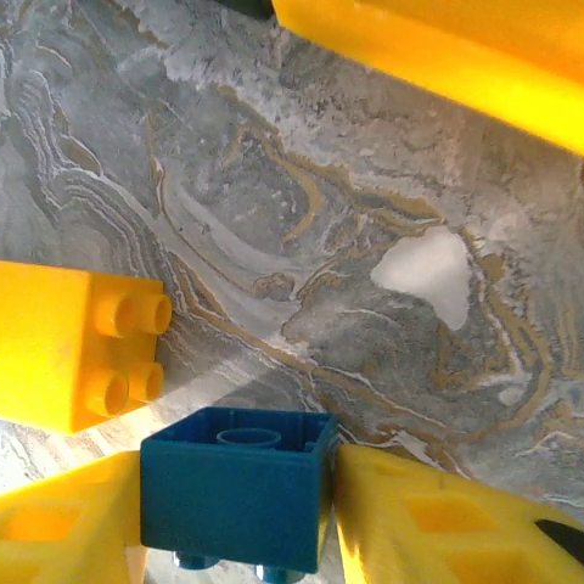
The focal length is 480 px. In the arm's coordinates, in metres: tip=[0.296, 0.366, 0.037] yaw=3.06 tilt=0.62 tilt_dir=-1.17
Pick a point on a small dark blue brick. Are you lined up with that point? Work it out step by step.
Small dark blue brick: pixel (229, 484)
Where the gripper would land, going straight down: (244, 472)
Gap right in the image ≈ 0.002 m
Gap up in the image ≈ 0.002 m
Image right, in the arm's axes = (cos(yaw), sin(yaw)) = (cos(3.06), sin(3.06)) = (-0.997, 0.082)
Image up, in the arm's axes = (-sin(yaw), cos(yaw)) = (-0.082, -0.997)
Move = gap right · image right + gap up · image up = 0.002 · (-0.997, 0.082) + 0.002 · (-0.082, -0.997) = (-0.002, -0.002) m
Goal = tip + move = (0.296, 0.366) + (-0.002, -0.002) = (0.294, 0.364) m
Distance to move = √((-0.002)² + (-0.002)²) = 0.003 m
Lined up (within 0.02 m)? 0.003 < 0.02, so yes
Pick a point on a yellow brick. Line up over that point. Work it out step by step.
Yellow brick: pixel (32, 343)
Where the gripper would land, going straight down: (244, 472)
Gap right in the image ≈ -0.038 m
Gap up in the image ≈ 0.026 m
Image right, in the arm's axes = (cos(yaw), sin(yaw)) = (cos(3.06), sin(3.06)) = (-0.997, 0.082)
Image up, in the arm's axes = (-sin(yaw), cos(yaw)) = (-0.082, -0.997)
Move = gap right · image right + gap up · image up = -0.038 · (-0.997, 0.082) + 0.026 · (-0.082, -0.997) = (0.036, -0.029) m
Goal = tip + move = (0.296, 0.366) + (0.036, -0.029) = (0.332, 0.337) m
Distance to move = √(0.036² + (-0.029)²) = 0.046 m
Lined up before moving (within 0.02 m)? 0.046 ≥ 0.02, so no
